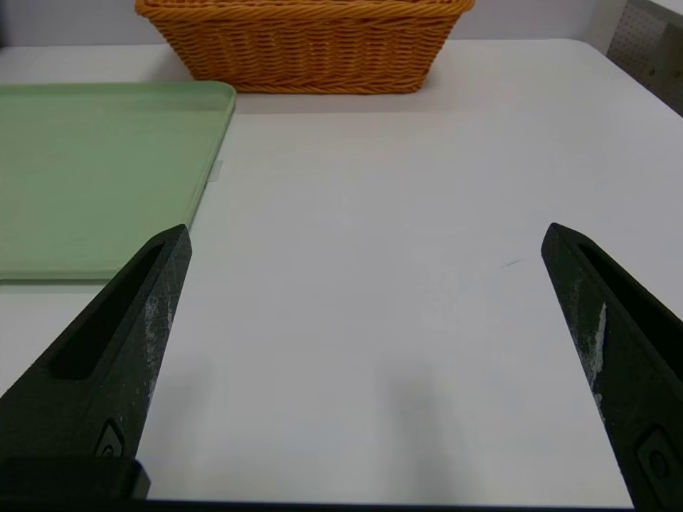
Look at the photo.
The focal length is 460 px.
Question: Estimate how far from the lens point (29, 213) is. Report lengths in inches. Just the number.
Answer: 11.9

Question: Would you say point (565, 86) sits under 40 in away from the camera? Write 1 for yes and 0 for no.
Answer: 1

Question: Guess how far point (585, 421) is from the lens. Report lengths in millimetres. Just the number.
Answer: 199

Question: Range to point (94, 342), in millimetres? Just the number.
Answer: 82

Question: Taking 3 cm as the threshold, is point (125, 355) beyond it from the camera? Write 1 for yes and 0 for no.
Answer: 1

